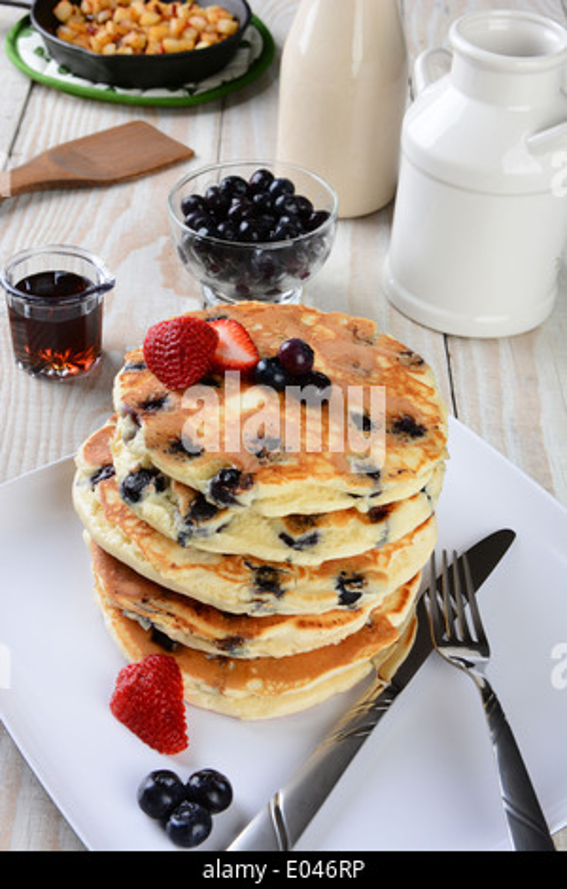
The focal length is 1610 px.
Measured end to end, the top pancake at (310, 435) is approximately 13.2cm.
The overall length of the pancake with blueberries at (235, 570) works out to 13.3cm.
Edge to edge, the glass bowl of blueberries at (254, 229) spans 9.1cm.
